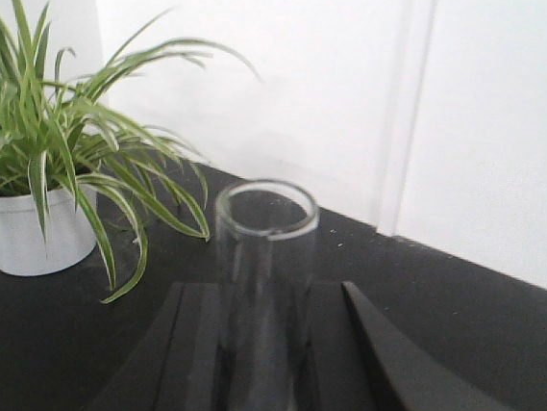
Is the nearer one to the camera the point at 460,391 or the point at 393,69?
the point at 460,391

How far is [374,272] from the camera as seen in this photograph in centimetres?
68.3

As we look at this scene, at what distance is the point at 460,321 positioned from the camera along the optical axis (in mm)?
602

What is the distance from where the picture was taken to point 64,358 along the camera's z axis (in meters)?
0.522

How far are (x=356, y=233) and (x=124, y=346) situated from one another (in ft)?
1.311

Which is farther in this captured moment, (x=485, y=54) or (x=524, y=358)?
(x=485, y=54)

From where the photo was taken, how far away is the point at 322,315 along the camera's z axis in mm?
106

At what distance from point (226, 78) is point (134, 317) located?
1.571 feet

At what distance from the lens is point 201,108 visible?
0.940 metres

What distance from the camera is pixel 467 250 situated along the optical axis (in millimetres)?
716

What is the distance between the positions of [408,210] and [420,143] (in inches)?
4.35

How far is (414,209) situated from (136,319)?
1.438 ft

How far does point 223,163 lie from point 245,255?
2.874ft

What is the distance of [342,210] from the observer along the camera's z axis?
2.706 feet

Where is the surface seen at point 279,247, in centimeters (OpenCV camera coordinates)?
(0.1, 0.8, 9.5)

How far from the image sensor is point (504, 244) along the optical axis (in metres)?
0.679

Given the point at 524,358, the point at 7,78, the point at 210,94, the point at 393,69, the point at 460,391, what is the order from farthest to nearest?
the point at 210,94
the point at 393,69
the point at 7,78
the point at 524,358
the point at 460,391

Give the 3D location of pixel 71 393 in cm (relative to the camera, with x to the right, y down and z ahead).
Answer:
(-20.4, 18.9, 48.3)

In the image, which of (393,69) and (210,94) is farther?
(210,94)

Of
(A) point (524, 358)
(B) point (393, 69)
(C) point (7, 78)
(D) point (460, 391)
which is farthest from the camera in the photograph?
(B) point (393, 69)

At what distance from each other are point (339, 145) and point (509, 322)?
13.80 inches

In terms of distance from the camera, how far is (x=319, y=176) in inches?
32.56

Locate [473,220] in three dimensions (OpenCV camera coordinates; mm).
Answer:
(286, 22, 692)
